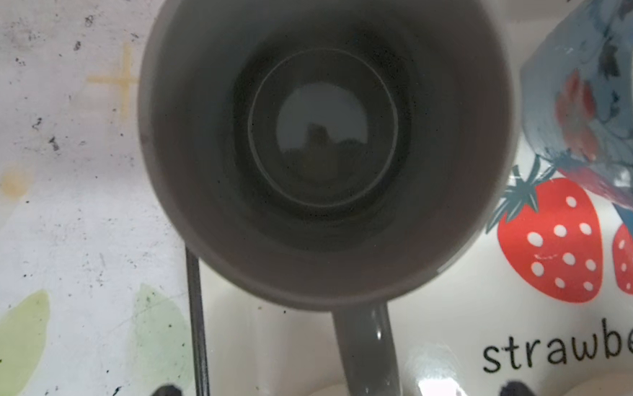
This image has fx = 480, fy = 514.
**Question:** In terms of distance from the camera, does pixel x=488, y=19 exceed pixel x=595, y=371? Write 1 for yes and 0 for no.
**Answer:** 0

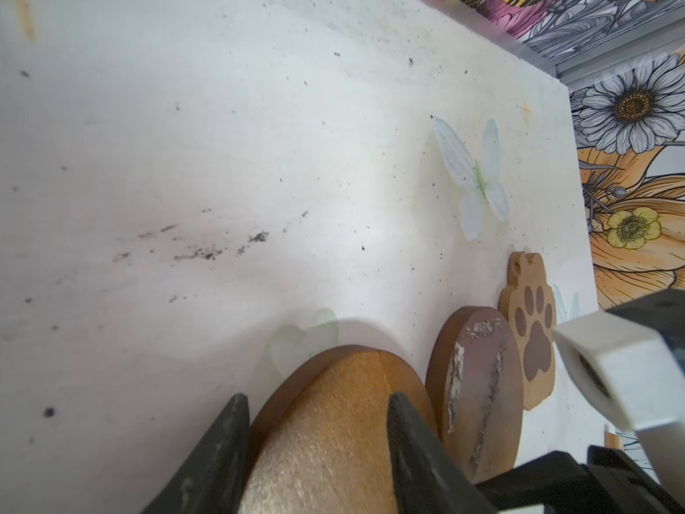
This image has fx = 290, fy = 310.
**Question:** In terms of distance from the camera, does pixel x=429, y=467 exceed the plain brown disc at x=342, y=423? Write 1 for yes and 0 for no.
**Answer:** 0

